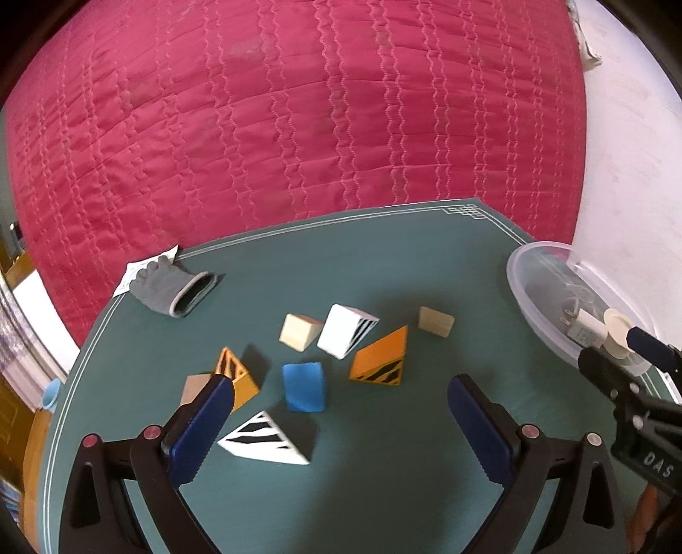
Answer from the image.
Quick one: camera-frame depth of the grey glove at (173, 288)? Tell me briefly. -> About 0.323 m from the camera.
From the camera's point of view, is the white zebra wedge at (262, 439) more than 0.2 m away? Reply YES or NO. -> NO
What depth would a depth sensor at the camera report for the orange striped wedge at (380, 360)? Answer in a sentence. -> The orange striped wedge at (380, 360) sits about 0.190 m away.
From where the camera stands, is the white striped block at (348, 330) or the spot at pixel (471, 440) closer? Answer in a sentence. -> The nearer one is the spot at pixel (471, 440).
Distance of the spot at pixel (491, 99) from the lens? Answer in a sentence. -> The camera is 0.368 m from the spot at pixel (491, 99).
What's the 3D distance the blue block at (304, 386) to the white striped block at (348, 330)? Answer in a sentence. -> I'd say 0.062 m.
